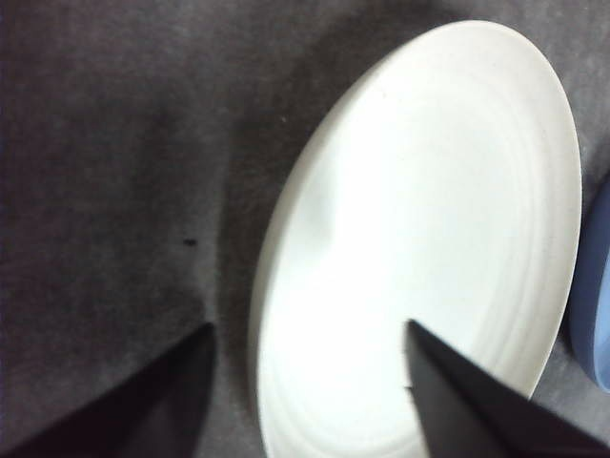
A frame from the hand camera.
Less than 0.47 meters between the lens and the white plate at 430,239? Yep
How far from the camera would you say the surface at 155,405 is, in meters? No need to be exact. The surface at 155,405 sits about 0.08 meters away.
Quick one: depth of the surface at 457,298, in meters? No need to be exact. About 0.22 meters from the camera.
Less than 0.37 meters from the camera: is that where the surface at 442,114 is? Yep
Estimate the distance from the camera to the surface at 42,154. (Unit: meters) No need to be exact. I'd say 0.10 meters.
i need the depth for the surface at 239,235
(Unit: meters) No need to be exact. 0.13 meters.
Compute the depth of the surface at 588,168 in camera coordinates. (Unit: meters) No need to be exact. Depth: 0.29 meters.
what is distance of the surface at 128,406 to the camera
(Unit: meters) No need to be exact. Around 0.08 meters.
